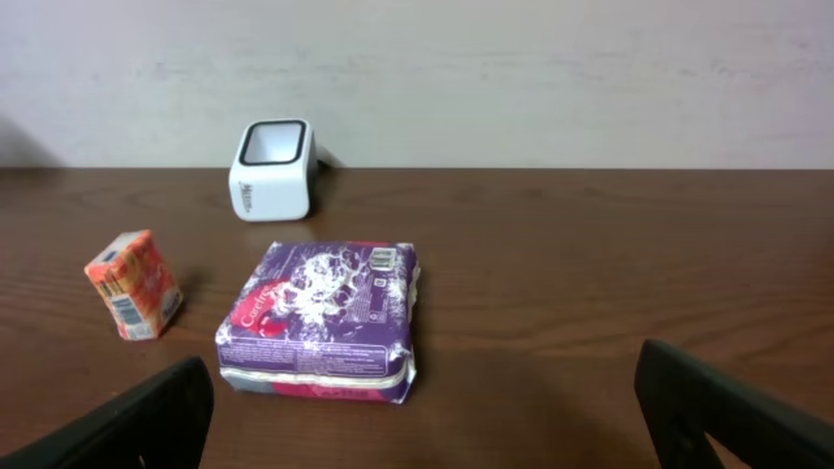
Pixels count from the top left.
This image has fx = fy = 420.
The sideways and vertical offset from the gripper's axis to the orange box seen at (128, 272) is 20.9 cm left and 8.2 cm down.
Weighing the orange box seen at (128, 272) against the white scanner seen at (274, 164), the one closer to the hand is the orange box.
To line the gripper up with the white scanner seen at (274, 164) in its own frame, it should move 15.5 cm left and 5.3 cm down.
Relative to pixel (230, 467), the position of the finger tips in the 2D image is higher.
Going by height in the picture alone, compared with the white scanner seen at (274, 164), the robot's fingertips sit lower.
